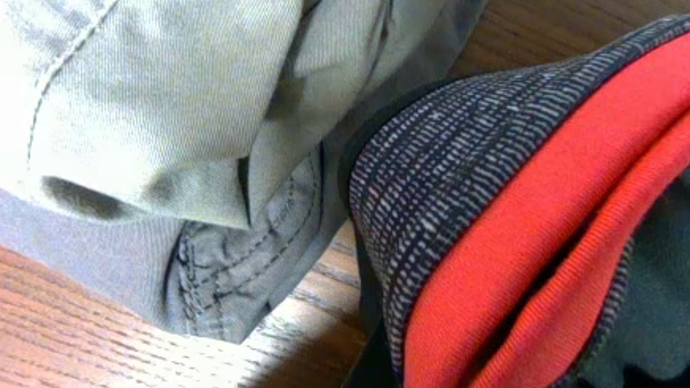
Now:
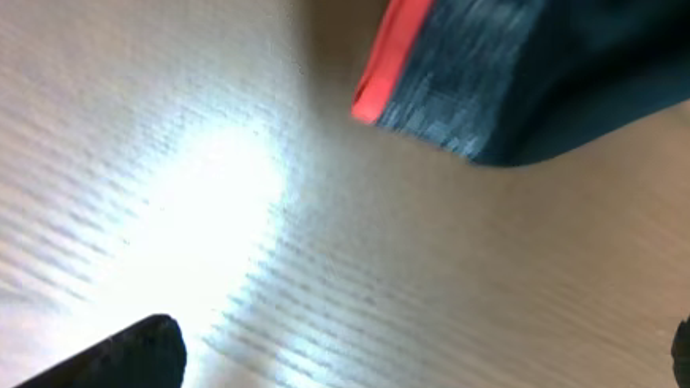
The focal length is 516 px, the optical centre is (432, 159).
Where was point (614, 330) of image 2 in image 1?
out of view
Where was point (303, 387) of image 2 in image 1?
out of view
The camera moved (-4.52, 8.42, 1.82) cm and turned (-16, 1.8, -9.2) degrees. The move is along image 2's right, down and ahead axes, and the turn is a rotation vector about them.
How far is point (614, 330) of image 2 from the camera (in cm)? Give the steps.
Match in image 1: out of view, so can't triangulate
Estimated depth ≈ 22.9 cm
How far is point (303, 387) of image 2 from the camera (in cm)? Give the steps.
Match in image 1: out of view, so can't triangulate
Estimated depth ≈ 21.3 cm
